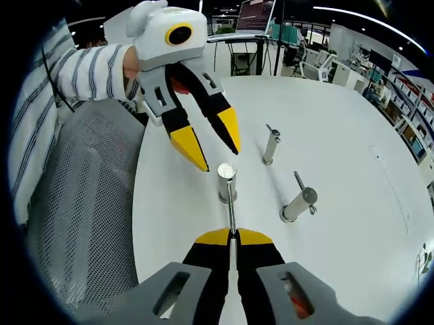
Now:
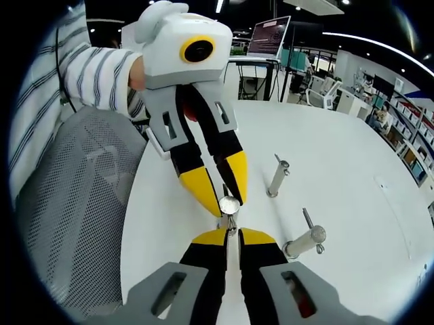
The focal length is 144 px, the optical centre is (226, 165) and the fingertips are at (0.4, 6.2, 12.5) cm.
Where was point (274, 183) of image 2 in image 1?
[268, 151]
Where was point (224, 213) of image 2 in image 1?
[223, 177]
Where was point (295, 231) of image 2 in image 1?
[290, 195]
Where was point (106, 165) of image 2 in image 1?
[110, 156]
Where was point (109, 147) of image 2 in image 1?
[110, 138]
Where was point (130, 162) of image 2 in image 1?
[132, 150]
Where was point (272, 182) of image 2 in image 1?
[266, 150]
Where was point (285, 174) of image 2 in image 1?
[276, 141]
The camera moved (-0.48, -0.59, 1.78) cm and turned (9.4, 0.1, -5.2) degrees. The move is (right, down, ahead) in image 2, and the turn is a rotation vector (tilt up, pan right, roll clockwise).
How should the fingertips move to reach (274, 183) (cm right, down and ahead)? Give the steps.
Same point in image 1: (268, 151)
Lens distortion: small
Corrected for the turn = (268, 151) rotated by (-9.4, -0.1, 5.2) degrees = (268, 179)
Disparity in x = 268 - 274 = -6 px, too small to triangulate
Depth ≈ 19.2 cm
Right of the camera ≈ 6.8 cm
Down from the camera ≈ 2.4 cm
From the fingertips = (right, down, depth) - fingertips = (6.8, 2.4, 19.2) - (0.4, 6.2, 12.5) = (6.4, -3.8, 6.7) cm
Between the fingers? no
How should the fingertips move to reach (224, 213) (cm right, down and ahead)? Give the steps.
Same point in image 1: (223, 177)
Lens distortion: too large to triangulate
Depth ≈ 12.4 cm
Right of the camera ≈ -0.2 cm
Down from the camera ≈ 4.3 cm
From the fingertips = (right, down, depth) - fingertips = (-0.2, 4.3, 12.4) - (0.4, 6.2, 12.5) = (-0.6, -1.9, -0.1) cm
Between the fingers? no
